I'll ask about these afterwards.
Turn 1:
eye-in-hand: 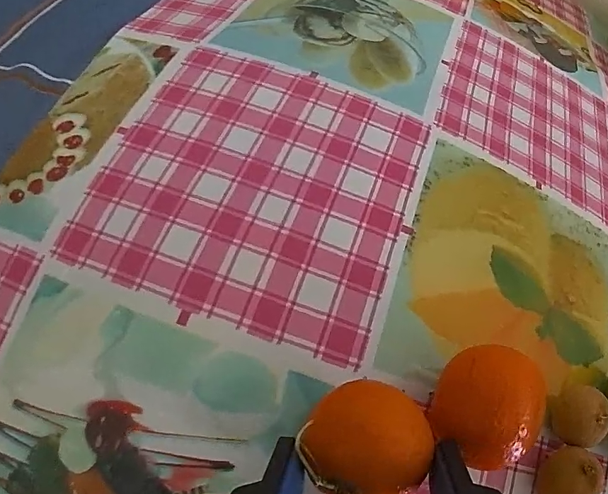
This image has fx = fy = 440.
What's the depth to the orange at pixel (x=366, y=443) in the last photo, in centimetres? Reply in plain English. That's 9.2 cm.
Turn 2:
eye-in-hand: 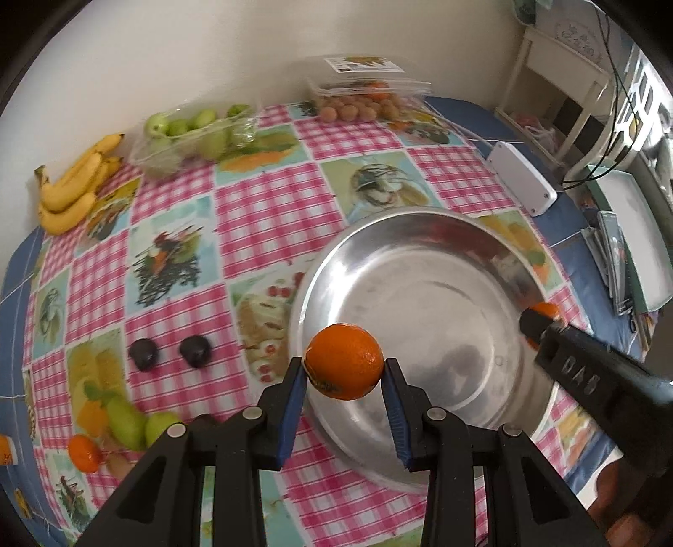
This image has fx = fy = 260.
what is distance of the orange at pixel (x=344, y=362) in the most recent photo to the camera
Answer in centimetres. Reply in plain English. Roughly 10.2 cm.
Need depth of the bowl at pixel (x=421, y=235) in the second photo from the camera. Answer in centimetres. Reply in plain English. Roughly 22.5 cm from the viewpoint.
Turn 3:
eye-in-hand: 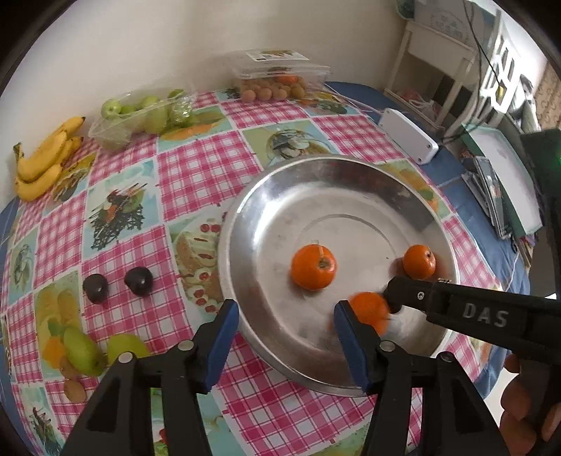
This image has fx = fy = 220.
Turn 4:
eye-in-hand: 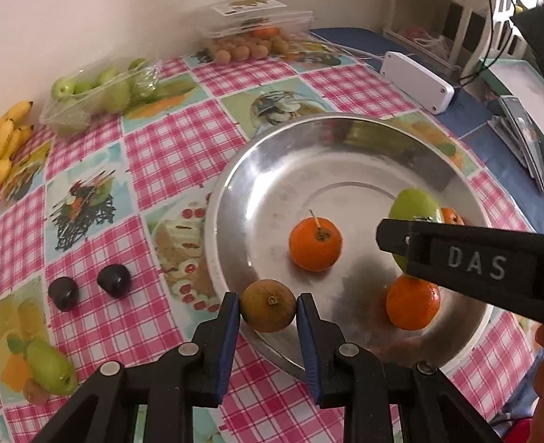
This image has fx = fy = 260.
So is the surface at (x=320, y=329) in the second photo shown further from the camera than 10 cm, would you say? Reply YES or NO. YES.
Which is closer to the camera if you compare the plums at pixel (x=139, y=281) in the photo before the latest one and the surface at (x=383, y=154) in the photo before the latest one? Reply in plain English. Looks like the plums at pixel (x=139, y=281) in the photo before the latest one.
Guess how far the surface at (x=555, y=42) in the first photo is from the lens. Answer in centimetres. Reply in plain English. Around 27.6 cm.
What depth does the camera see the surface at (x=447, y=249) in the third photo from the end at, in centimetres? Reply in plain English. The camera is 22.8 cm from the surface at (x=447, y=249) in the third photo from the end.
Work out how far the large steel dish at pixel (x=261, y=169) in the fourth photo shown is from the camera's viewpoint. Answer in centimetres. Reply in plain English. It's about 21.3 cm away.
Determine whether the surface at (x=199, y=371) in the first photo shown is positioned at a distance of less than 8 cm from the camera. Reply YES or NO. NO.
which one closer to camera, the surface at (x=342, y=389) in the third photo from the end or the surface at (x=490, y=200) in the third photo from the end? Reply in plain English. The surface at (x=342, y=389) in the third photo from the end is nearer the lens.
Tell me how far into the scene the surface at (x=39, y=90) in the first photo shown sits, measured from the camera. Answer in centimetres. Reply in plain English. The depth is 17.8 cm.
